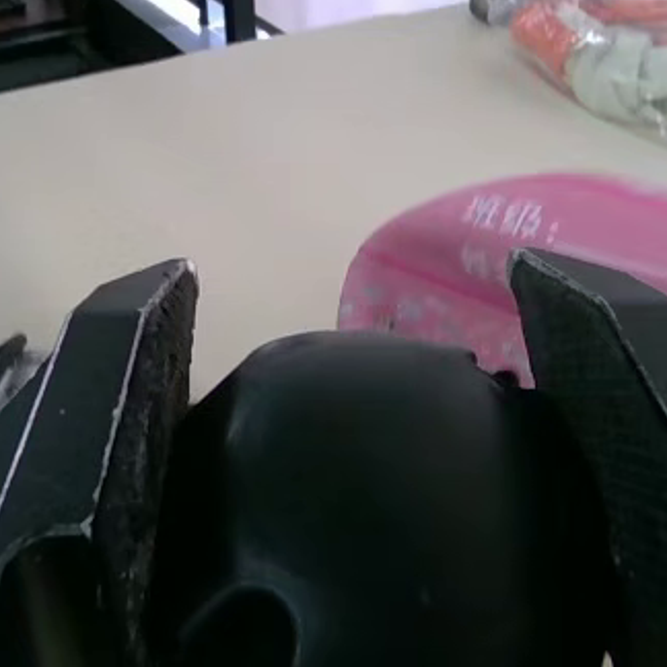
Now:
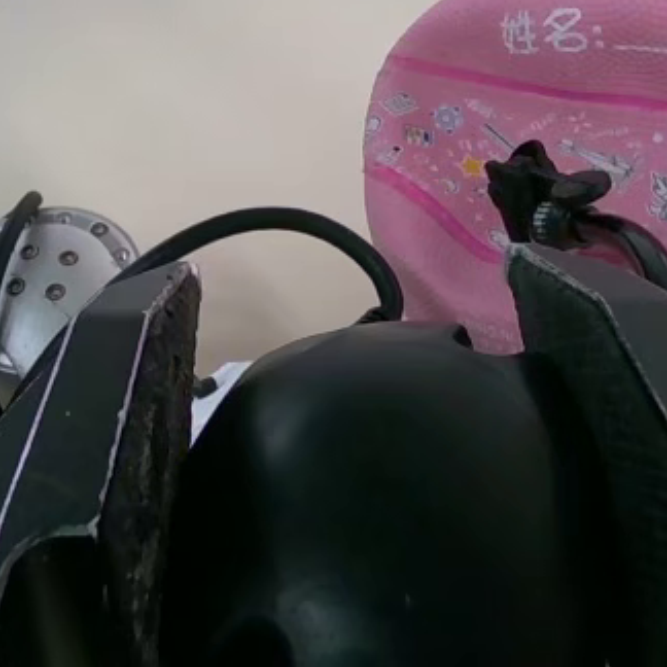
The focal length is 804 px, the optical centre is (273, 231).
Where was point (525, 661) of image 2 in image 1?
on the gripper
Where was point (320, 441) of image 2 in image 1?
on the gripper
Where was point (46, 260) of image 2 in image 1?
hidden
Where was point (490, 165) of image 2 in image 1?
hidden
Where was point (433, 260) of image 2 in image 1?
hidden
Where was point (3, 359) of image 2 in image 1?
hidden
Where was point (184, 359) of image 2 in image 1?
on the gripper
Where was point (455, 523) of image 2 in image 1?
on the gripper
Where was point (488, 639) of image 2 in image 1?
on the gripper
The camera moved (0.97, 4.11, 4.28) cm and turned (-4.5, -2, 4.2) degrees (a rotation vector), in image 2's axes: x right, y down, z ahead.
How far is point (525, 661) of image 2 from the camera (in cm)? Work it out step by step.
Same point in image 1: it moves with the camera, so can't triangulate
Depth ≈ 6.2 cm
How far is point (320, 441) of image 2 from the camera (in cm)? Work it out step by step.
Same point in image 1: it moves with the camera, so can't triangulate
Depth ≈ 7.2 cm
